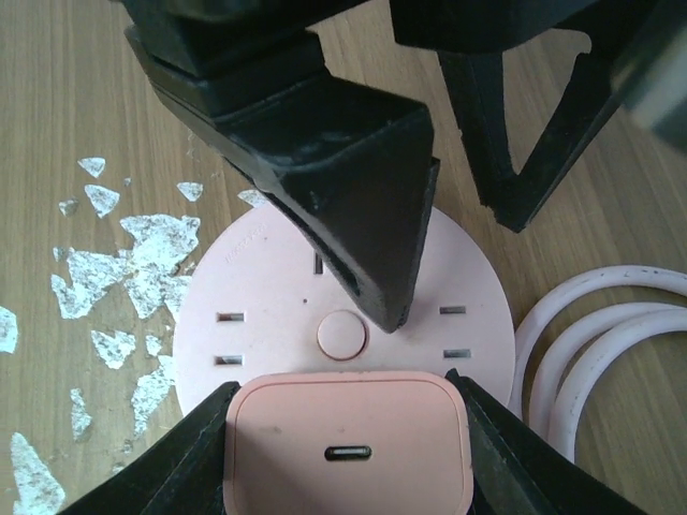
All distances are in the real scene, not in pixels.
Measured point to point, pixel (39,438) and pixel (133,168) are 0.109 m apart.
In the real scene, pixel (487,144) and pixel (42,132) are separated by 0.190 m, point to point.
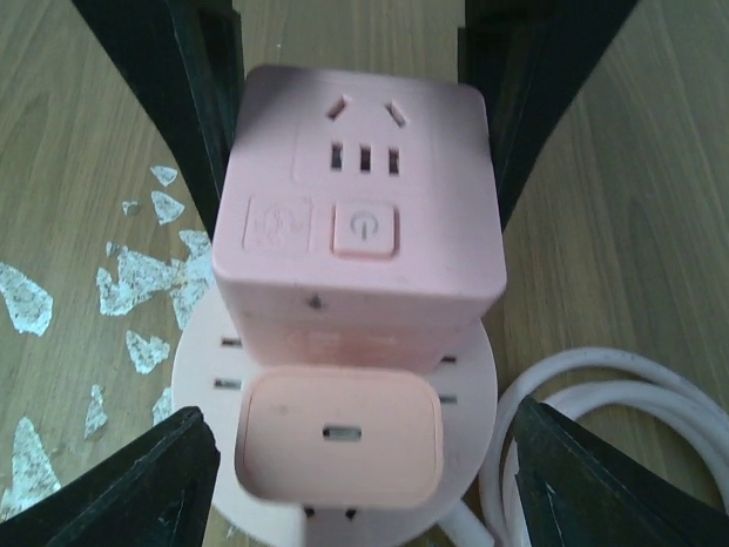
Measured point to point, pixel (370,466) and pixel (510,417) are 0.094 m apart.
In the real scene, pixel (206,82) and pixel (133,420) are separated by 0.126 m, point to point.
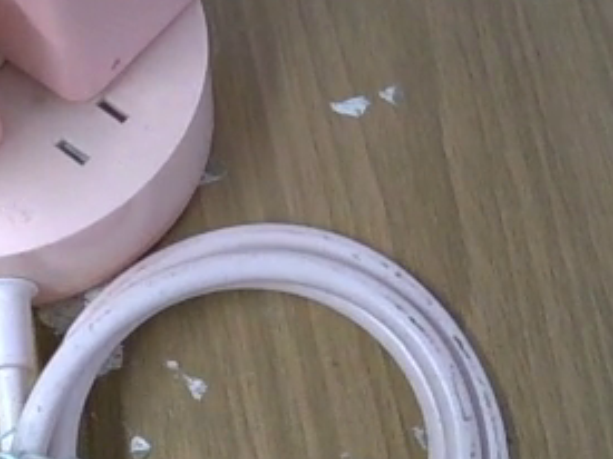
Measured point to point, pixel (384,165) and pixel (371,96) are 0.020 m apart.
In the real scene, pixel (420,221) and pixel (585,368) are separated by 0.051 m, point to point.
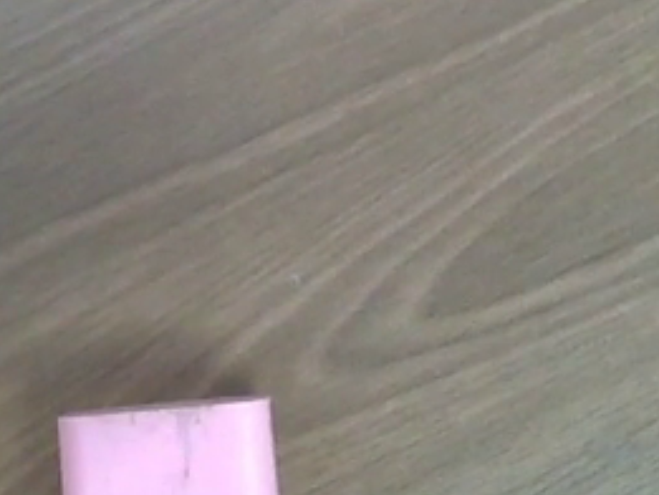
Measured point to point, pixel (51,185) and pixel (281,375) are 0.067 m apart.
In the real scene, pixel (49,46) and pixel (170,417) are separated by 0.094 m, point to point.
